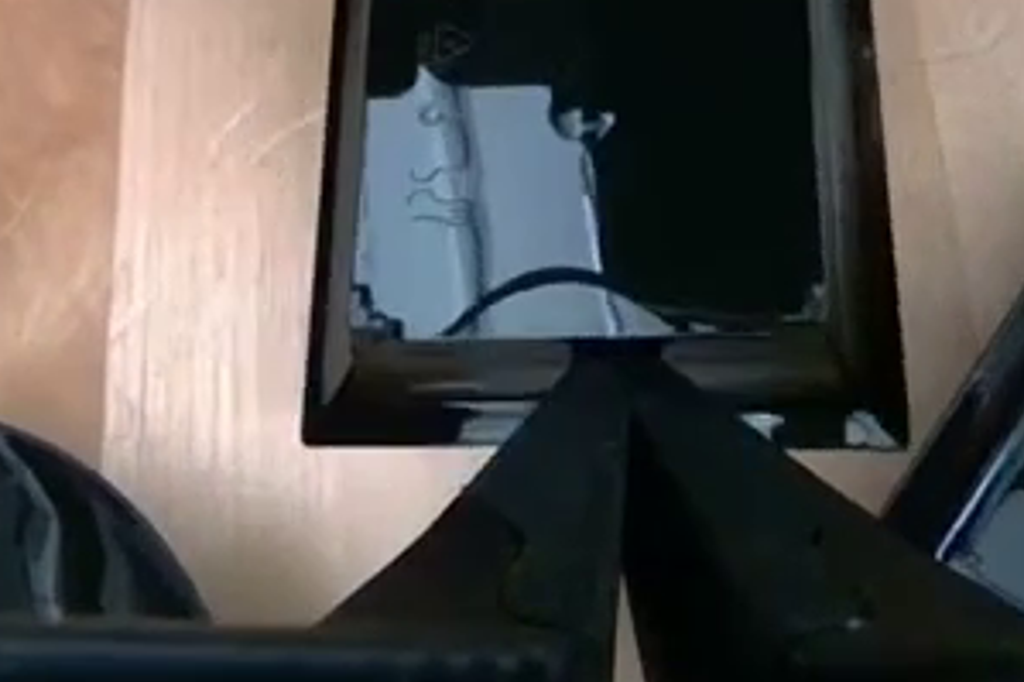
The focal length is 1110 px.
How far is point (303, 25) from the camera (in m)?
0.14
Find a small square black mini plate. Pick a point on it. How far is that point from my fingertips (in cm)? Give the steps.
Where the fingertips would meet: pixel (609, 413), depth ≈ 11.0 cm
Small square black mini plate: pixel (607, 159), depth ≈ 11.4 cm
Forward = object depth − fingertip depth = 11.4 − 11.0 = 0.4 cm
Right of the fingertips ≈ 0.0 cm
Down from the fingertips ≈ -2.5 cm
Distance = √(forward² + right² + down²) = √(0.4² + 0.0² + (-2.5)²) = 2.5 cm
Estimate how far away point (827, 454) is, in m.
0.11
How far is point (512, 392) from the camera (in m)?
0.11
